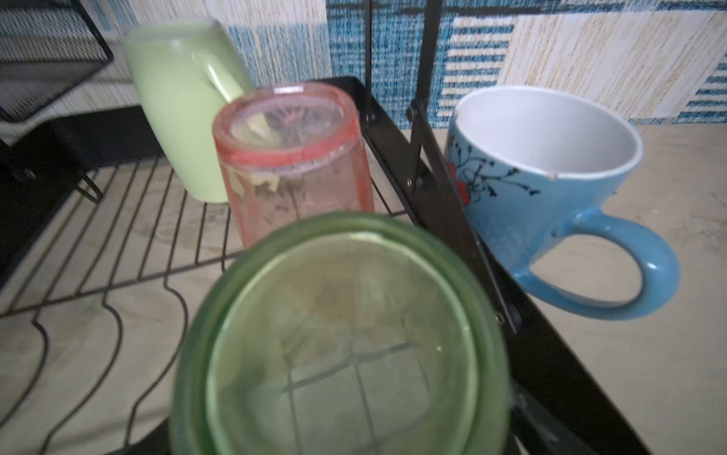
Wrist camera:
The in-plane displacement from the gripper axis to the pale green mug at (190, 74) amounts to 10.5cm to the left and 9.5cm up.
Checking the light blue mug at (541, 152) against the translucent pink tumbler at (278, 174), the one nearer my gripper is the translucent pink tumbler.
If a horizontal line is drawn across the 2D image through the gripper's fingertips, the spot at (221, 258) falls above it.
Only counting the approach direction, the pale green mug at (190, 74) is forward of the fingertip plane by 11.5cm.
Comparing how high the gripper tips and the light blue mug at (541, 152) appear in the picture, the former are lower.
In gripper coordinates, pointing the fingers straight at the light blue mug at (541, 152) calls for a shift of 11.4cm to the right and 5.4cm up.
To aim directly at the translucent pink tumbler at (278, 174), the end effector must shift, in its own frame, up.
